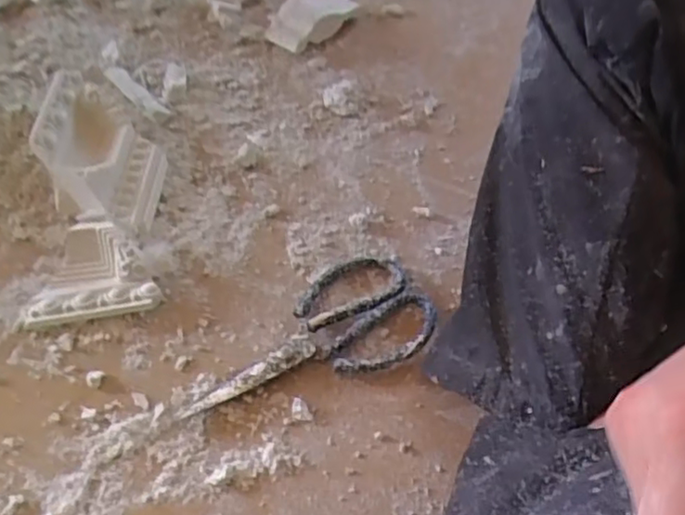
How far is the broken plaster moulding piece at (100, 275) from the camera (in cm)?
51.4
